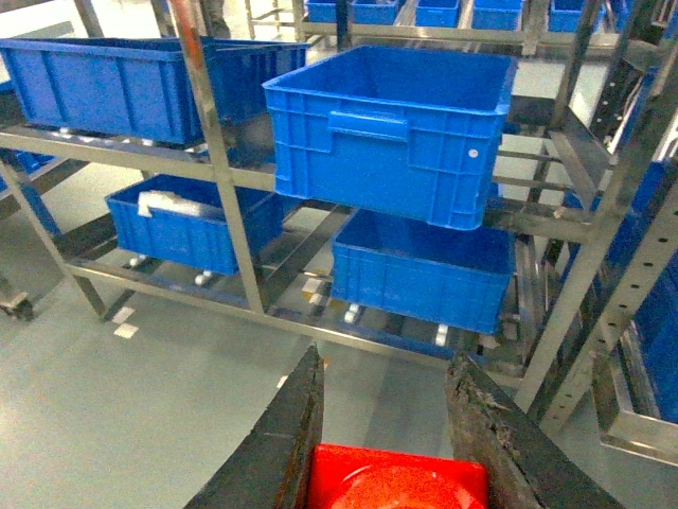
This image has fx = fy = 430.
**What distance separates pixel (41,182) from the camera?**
1.428 metres

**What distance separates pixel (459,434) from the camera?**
0.087 metres

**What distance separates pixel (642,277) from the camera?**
0.710 metres

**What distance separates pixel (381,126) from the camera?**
0.536 metres

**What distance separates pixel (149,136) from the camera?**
0.893 metres

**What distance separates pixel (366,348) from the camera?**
1.026 metres

